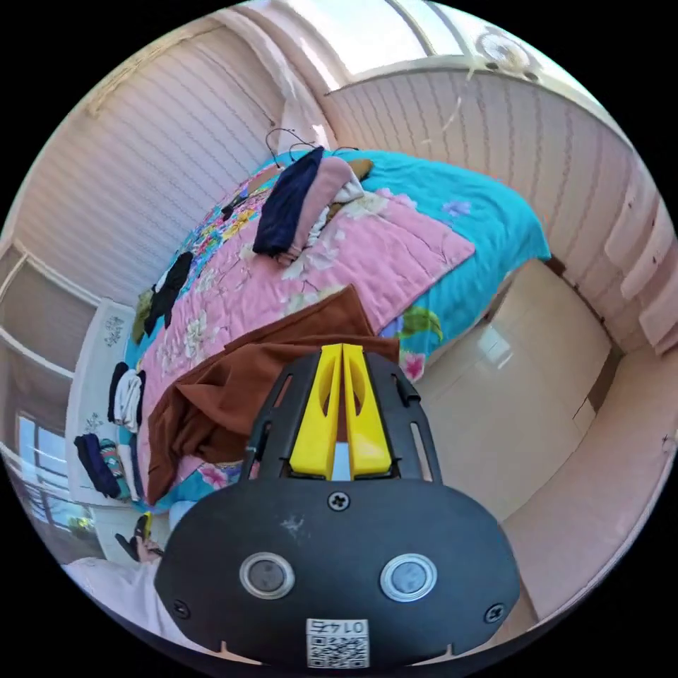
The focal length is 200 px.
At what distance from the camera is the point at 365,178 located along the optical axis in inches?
22.64

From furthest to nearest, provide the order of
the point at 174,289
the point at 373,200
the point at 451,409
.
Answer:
1. the point at 174,289
2. the point at 451,409
3. the point at 373,200

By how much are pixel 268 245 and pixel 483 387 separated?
1.082 meters

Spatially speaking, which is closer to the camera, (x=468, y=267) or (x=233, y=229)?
(x=468, y=267)

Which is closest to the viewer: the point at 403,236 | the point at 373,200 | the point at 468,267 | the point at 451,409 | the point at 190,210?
the point at 468,267

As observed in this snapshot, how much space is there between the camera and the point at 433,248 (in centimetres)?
36.8

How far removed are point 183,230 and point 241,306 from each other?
1.972 m

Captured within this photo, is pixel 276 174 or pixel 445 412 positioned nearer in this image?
pixel 445 412

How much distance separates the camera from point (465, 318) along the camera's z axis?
380mm

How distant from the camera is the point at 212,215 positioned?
4.450 ft

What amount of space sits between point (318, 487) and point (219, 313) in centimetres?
76.2

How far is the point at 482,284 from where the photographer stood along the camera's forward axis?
0.349 m

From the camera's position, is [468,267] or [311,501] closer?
[311,501]

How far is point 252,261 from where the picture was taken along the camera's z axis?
667mm

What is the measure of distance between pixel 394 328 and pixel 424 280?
114mm

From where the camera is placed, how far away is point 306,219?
0.498 meters

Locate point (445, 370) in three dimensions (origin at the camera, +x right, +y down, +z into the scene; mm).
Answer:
(529, 120, 904)

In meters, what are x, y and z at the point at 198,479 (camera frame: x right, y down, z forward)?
(-0.500, 0.470, 0.494)

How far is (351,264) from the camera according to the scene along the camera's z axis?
0.450 m

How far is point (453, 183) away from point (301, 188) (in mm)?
448

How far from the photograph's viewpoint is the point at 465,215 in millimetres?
366

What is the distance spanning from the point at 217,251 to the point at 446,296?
3.684ft

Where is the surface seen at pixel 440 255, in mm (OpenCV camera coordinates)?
(209, -190, 357)
